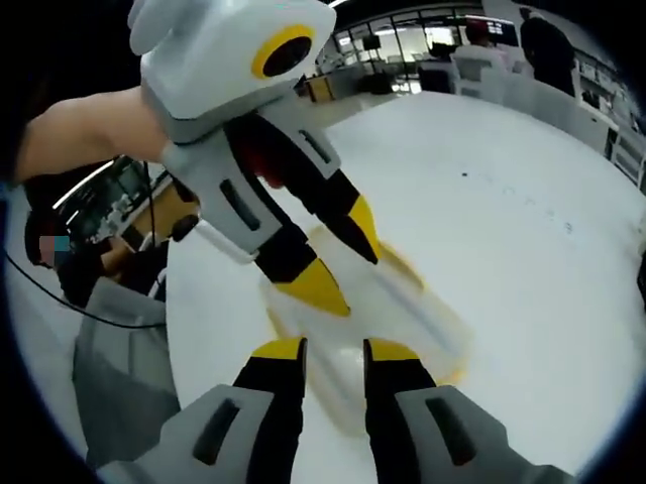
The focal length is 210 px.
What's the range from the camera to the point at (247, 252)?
It's roughly 86 mm from the lens.

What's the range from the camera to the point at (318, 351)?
It's roughly 205 mm from the lens.

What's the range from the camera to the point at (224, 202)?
It's roughly 79 mm from the lens.

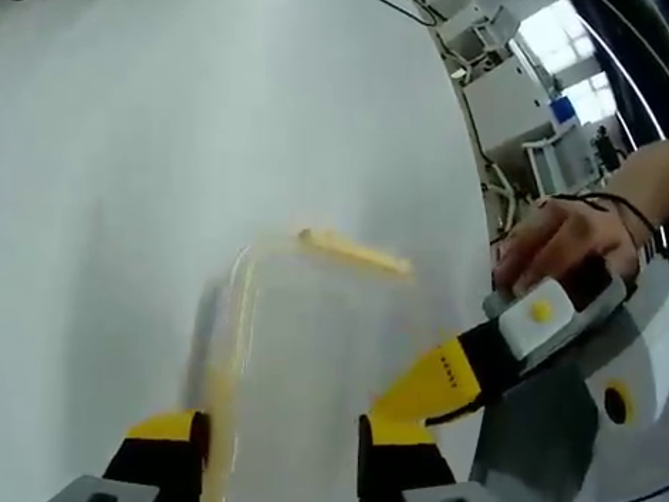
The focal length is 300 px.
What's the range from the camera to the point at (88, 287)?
It's roughly 126 mm from the lens.

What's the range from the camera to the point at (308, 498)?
It's roughly 169 mm from the lens.

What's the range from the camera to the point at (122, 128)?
It's roughly 153 mm from the lens.

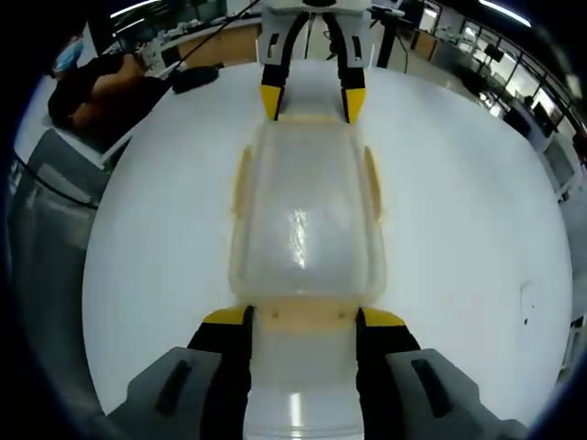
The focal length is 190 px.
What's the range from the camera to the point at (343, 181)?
It's roughly 163 mm from the lens.

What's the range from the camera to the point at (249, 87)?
It's roughly 237 mm from the lens.

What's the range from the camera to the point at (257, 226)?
It's roughly 146 mm from the lens.

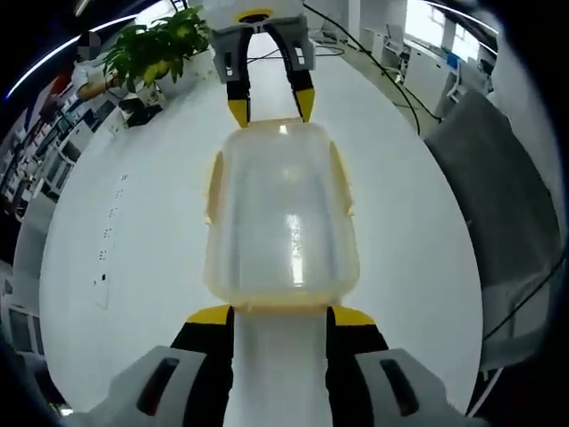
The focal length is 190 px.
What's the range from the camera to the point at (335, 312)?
It's roughly 95 mm from the lens.

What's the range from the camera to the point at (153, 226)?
It's roughly 226 mm from the lens.

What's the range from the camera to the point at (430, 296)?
It's roughly 159 mm from the lens.

